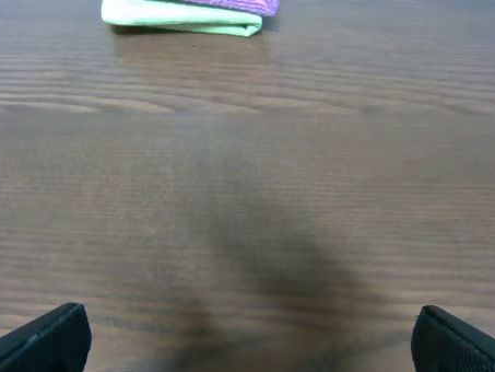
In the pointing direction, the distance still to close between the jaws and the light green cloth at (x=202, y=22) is 32 cm.
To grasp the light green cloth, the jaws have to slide left.
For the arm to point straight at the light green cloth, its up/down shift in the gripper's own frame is 7 cm up.
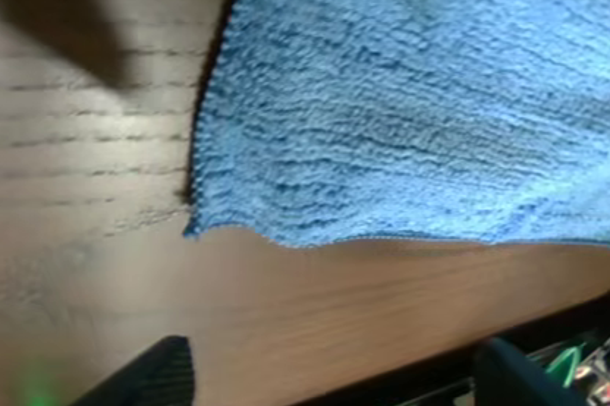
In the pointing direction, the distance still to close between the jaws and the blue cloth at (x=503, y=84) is 7 cm.
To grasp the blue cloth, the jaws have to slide right.
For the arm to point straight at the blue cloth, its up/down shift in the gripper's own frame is 4 cm up.
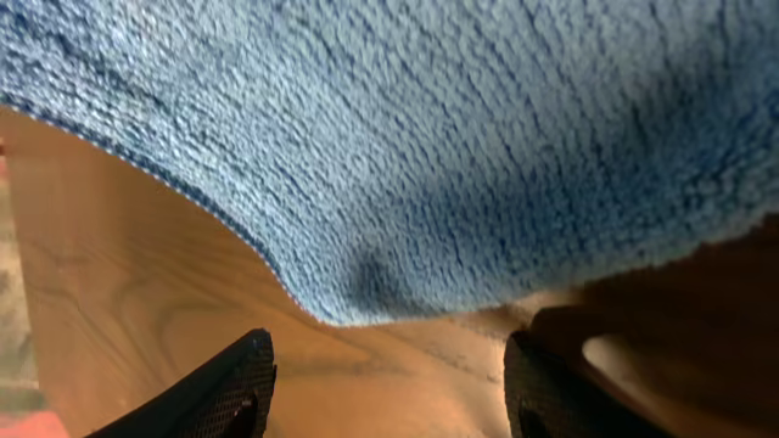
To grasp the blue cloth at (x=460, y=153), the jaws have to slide right.
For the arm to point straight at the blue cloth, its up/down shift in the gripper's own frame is 5 cm up.
